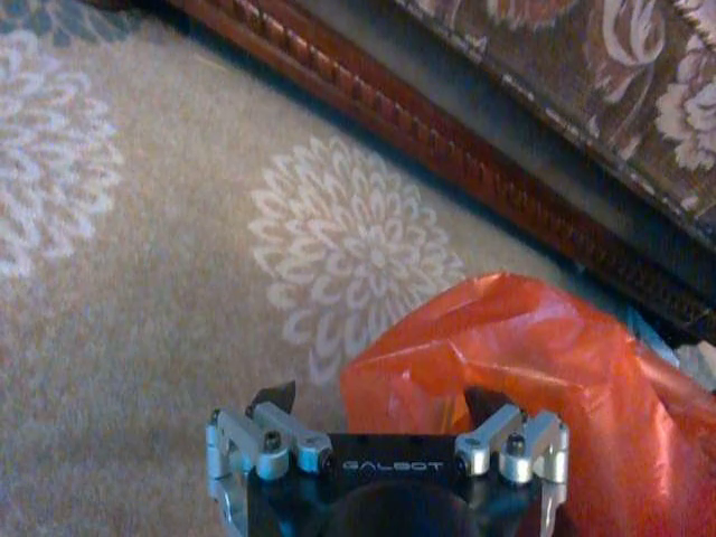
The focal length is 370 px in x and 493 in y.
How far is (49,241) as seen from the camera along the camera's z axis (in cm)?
38.8

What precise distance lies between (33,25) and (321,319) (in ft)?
1.639

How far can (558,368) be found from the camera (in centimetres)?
19.3

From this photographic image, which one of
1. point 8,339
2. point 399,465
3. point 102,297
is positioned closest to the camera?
point 399,465

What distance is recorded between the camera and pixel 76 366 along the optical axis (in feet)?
1.155

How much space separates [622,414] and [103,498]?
1.313 feet

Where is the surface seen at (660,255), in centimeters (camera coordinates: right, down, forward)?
(72.9, -3.1, 88.7)

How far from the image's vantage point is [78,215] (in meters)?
0.417

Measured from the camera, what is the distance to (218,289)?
0.466 metres

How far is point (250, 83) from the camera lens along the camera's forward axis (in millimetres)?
671

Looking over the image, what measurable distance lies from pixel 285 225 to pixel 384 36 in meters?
0.278

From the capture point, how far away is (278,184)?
597 mm

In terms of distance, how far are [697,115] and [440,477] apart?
28.61 inches

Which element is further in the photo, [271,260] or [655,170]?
[655,170]

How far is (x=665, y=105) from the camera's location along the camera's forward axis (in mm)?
563

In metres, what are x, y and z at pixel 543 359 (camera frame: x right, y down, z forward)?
(0.097, 0.036, 0.197)

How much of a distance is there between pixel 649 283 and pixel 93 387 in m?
1.169

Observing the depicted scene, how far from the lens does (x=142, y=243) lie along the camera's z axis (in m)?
0.441

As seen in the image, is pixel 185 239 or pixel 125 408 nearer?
pixel 125 408

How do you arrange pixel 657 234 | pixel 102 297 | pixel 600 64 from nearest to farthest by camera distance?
pixel 102 297 < pixel 600 64 < pixel 657 234

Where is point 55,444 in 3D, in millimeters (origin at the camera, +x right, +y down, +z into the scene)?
(-273, 115, 319)

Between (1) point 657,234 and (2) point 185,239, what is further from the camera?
(1) point 657,234

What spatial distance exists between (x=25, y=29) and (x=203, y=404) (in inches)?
18.16
